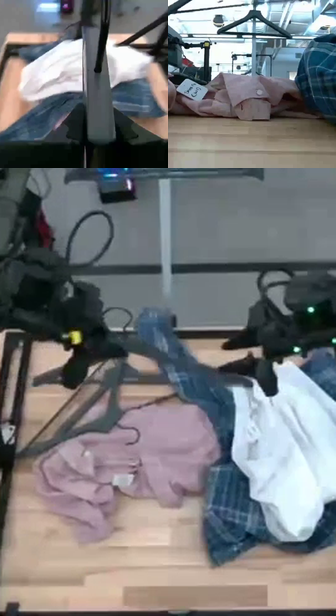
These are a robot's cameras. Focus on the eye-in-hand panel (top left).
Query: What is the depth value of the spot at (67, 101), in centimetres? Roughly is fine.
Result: 51
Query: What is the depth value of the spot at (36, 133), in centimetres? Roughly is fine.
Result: 48
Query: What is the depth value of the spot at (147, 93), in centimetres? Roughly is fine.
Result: 51
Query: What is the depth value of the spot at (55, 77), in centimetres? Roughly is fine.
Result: 53
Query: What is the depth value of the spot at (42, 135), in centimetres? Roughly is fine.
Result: 48
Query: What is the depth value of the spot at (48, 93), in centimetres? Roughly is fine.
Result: 54
